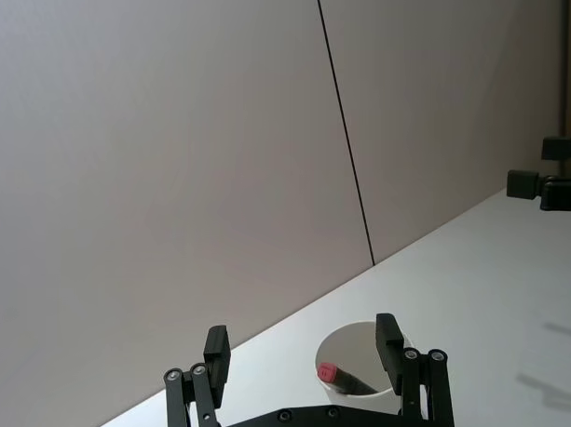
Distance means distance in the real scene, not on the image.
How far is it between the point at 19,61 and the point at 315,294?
1.557 feet

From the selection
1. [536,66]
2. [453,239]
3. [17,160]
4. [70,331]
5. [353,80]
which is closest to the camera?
[17,160]

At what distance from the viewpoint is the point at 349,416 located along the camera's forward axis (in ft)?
0.412

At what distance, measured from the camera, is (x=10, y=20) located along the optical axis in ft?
1.116

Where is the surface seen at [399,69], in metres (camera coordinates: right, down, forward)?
(0.179, -0.227, 0.572)

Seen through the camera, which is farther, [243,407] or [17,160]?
[243,407]

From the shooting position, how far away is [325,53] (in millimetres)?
506

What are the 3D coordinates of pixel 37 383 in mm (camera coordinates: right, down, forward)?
(-282, 194, 416)

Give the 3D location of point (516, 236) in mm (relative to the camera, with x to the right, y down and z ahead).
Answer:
(387, 39, 610)

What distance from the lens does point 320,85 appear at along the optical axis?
0.513 meters

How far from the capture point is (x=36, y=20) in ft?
1.147

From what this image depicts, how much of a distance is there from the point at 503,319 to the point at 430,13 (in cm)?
47.0

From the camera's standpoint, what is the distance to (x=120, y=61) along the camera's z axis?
39.1 centimetres

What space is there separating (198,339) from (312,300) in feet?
0.605

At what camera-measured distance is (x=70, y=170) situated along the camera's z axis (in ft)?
1.280

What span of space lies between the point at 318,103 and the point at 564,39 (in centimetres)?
62.7

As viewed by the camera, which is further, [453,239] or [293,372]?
[453,239]

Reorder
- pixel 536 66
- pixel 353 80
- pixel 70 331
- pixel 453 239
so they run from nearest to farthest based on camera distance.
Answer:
pixel 70 331
pixel 353 80
pixel 453 239
pixel 536 66

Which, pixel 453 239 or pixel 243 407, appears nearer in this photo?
pixel 243 407

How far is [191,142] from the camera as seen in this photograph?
0.445 meters

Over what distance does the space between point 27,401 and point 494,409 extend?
0.496 metres

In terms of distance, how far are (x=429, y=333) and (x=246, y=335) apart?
0.253 meters

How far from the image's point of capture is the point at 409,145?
61.7cm
